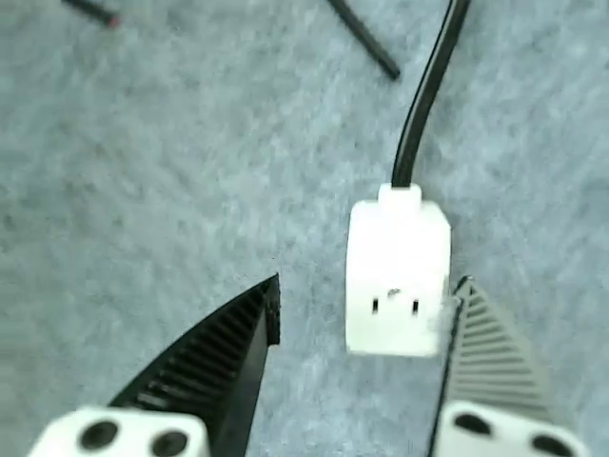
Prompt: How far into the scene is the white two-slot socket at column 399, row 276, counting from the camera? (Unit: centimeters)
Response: 12.1 centimeters

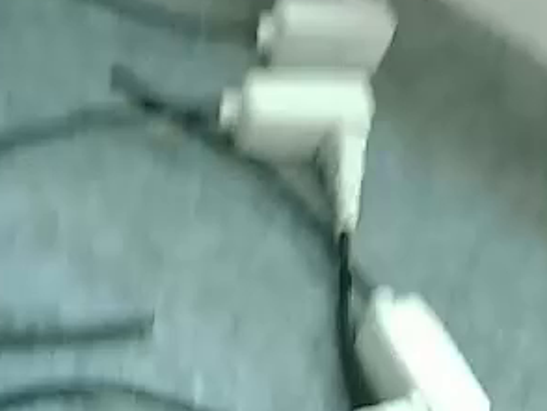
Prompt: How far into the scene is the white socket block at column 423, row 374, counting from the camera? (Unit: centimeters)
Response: 27.1 centimeters

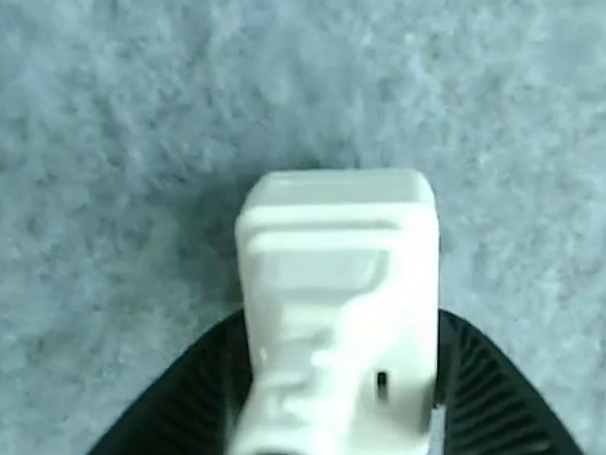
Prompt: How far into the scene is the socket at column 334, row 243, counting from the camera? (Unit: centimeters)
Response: 9.6 centimeters

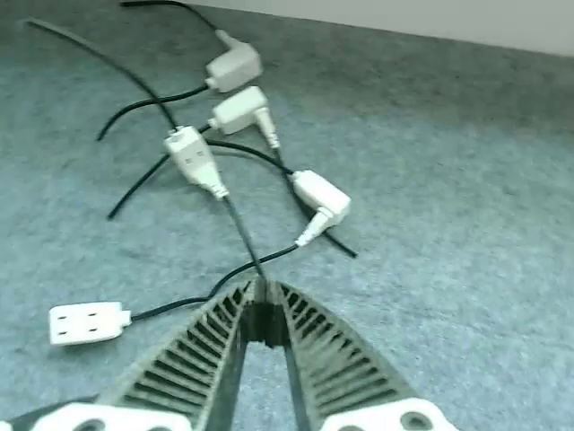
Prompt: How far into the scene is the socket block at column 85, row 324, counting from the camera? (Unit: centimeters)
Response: 31.0 centimeters

